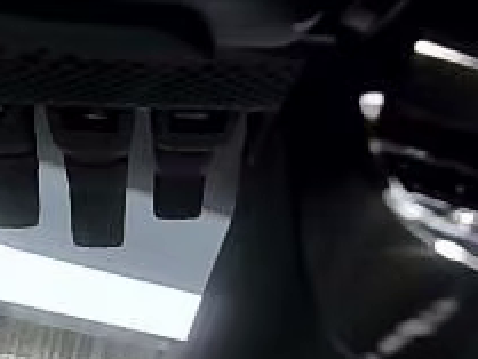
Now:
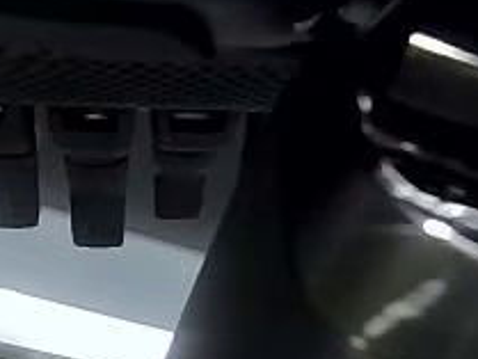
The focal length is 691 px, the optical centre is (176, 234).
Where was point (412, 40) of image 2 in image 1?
on the gripper
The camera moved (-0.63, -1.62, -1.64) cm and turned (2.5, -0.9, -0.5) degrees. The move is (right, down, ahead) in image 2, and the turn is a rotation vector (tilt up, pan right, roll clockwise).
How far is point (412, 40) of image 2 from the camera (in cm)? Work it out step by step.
Same point in image 1: it moves with the camera, so can't triangulate
Depth by eye ≈ 5.6 cm
